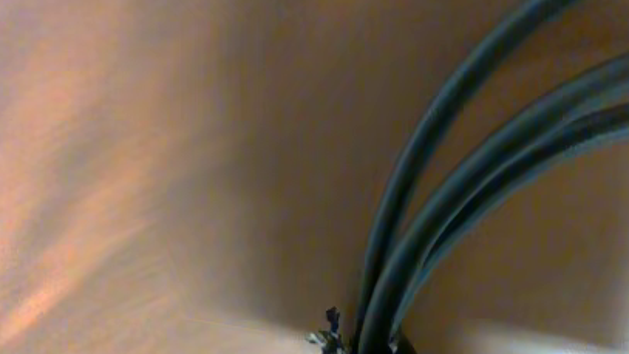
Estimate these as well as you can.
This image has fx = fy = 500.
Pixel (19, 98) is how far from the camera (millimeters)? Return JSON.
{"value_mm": 110}

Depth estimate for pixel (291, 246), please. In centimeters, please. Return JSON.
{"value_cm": 9.5}

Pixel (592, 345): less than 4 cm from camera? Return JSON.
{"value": false}

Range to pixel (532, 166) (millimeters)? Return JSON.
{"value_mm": 75}

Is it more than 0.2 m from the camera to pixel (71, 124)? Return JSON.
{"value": false}

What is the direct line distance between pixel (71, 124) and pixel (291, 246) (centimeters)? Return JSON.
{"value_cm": 5.2}

